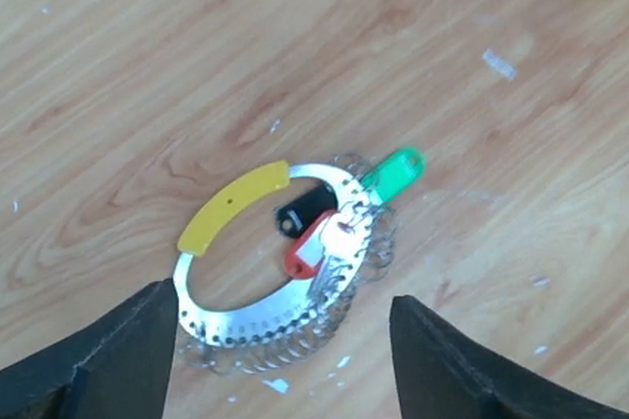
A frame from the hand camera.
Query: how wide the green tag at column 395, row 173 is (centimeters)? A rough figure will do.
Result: Approximately 2 cm.
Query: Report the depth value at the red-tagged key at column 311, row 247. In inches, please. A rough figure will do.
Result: Approximately 14 in.
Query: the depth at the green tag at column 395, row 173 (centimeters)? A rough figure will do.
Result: Approximately 36 cm.
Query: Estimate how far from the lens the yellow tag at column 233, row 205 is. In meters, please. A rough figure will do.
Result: Approximately 0.35 m.
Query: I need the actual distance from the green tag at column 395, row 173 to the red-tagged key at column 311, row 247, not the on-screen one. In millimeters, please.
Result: Approximately 72 mm.
